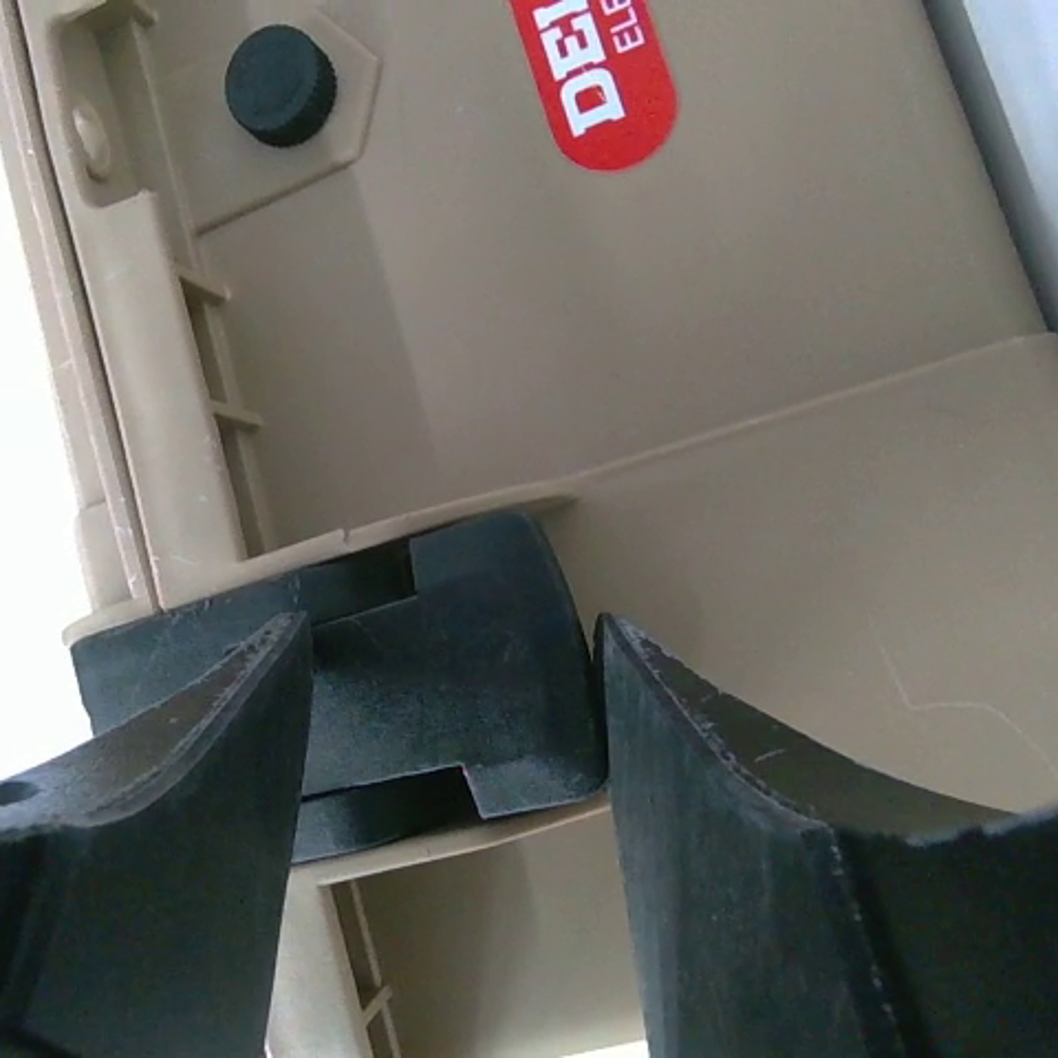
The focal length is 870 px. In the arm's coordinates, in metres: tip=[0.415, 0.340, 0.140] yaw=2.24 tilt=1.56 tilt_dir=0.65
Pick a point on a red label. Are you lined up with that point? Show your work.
Red label: at (600, 71)
Spot straight below the gripper: (468, 615)
Offset right in the picture ≈ -0.037 m (measured in the arm's xy plane; from this camera angle, the point appears right of the landing spot)
Offset up in the picture ≈ -0.095 m (measured in the arm's xy plane; from this camera angle, the point appears above the landing spot)
Picture right, in the arm's axes = (cos(yaw), sin(yaw)) = (cos(2.24), sin(2.24)) = (-0.620, 0.784)
Picture up, in the arm's axes = (-sin(yaw), cos(yaw)) = (-0.784, -0.620)
Move = offset right * picture right + offset up * picture up = -0.037 * (-0.620, 0.784) + (-0.095) * (-0.784, -0.620) = (0.097, 0.030) m
Target = tip + move = (0.415, 0.340) + (0.097, 0.030) = (0.512, 0.370) m
Distance to move = sqrt(0.097^2 + 0.030^2) = 0.102 m
Lined up (within 0.02 m)? 0.102 >= 0.02, so no
